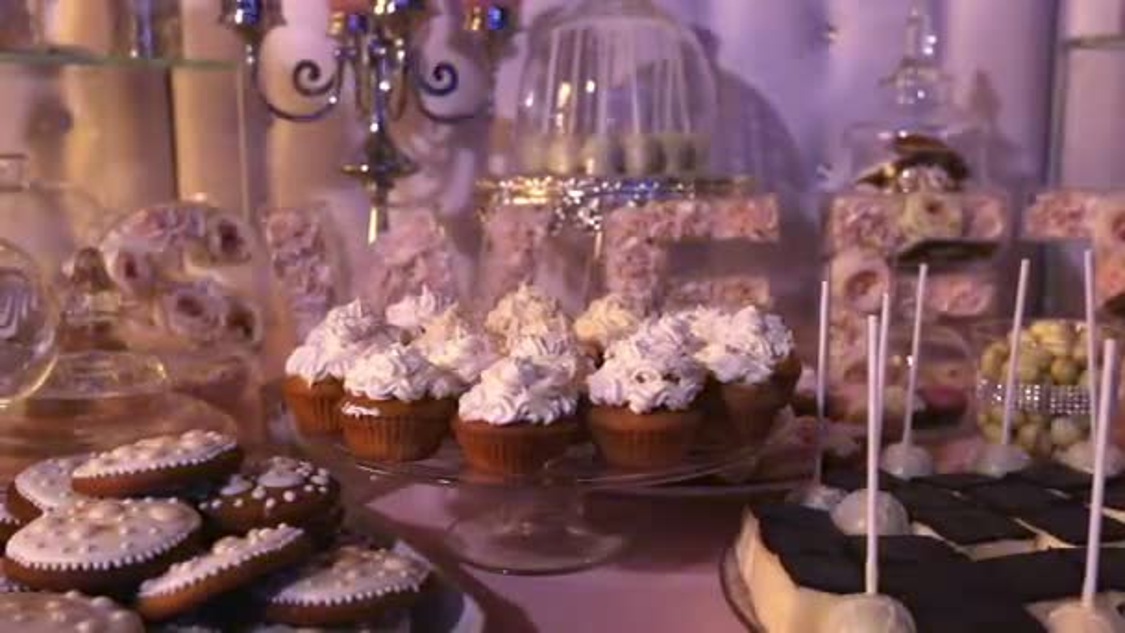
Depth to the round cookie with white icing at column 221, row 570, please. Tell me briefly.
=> About 845 millimeters.
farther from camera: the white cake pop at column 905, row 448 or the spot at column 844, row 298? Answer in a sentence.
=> The spot at column 844, row 298 is further.
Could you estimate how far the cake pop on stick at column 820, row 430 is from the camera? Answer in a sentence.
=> I'd estimate 1066 millimeters.
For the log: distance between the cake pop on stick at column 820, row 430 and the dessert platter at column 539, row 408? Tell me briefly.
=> ~181 millimeters
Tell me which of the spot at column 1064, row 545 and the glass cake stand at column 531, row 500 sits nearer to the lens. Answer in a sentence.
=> The spot at column 1064, row 545 is in front.
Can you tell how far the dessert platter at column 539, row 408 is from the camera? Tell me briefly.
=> Maybe 979 millimeters.
